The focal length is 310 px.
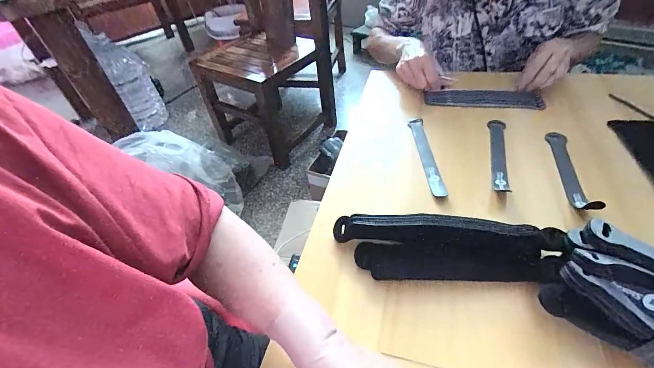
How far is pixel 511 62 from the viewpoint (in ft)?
2.56

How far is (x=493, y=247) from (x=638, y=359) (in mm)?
136

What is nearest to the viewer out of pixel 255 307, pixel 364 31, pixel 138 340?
pixel 138 340

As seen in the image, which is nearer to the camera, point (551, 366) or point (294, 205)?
point (551, 366)

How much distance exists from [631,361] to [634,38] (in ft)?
4.74

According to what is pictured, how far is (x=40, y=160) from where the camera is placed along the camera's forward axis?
6.49 inches

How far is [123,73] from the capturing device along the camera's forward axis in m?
1.47

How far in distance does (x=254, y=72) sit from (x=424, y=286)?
103.9 centimetres

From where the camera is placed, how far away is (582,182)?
20.68 inches

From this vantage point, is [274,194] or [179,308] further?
[274,194]

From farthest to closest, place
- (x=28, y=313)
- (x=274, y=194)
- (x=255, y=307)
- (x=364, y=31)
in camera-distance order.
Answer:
(x=364, y=31) → (x=274, y=194) → (x=255, y=307) → (x=28, y=313)

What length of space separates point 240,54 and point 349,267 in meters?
1.12

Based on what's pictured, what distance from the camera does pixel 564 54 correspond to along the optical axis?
534 millimetres

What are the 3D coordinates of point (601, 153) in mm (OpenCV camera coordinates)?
(452, -50, 514)

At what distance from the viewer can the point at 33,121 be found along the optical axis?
175 mm

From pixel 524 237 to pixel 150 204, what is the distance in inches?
13.74

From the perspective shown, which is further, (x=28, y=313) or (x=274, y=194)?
(x=274, y=194)

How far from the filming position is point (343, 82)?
1.91 metres

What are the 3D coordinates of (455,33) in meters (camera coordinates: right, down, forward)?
(0.312, -0.366, 0.760)

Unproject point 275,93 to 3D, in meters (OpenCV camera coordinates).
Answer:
(-0.280, -0.487, 1.682)

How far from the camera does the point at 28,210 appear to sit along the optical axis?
0.15m

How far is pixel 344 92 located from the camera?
1.89m

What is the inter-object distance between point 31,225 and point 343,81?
1910 millimetres
